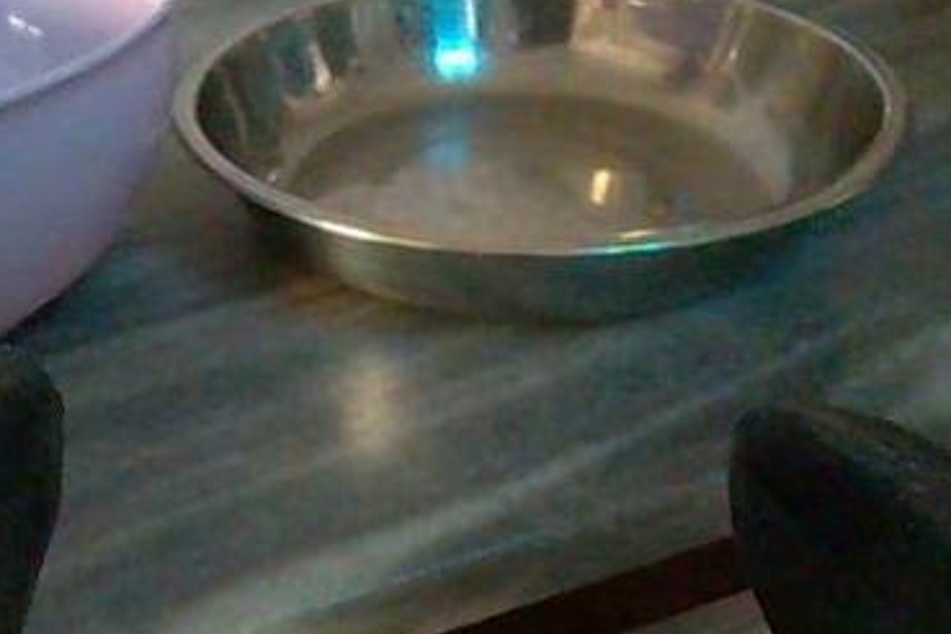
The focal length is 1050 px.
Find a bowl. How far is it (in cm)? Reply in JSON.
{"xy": [550, 145], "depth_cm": 25.7}
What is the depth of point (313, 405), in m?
0.191
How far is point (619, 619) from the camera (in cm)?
18.0
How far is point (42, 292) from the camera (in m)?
0.193
